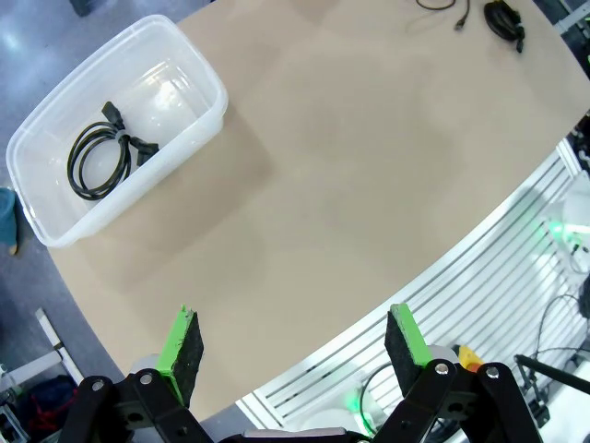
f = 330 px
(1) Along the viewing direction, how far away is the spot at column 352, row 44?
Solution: 51.2 cm
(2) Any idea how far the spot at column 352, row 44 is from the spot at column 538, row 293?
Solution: 70.6 cm
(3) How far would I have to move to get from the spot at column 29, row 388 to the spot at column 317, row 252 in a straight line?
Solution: 172.1 cm
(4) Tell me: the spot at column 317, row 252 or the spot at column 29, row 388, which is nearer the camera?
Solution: the spot at column 317, row 252
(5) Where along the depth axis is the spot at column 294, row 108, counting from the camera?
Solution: 50.3 cm
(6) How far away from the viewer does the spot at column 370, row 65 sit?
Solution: 51.2 cm
